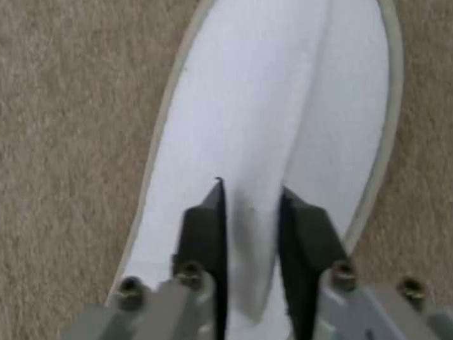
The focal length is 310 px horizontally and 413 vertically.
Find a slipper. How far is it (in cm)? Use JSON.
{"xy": [283, 94], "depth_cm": 13.7}
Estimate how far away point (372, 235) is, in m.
0.16
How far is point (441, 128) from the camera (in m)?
0.15
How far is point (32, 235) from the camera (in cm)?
18.0
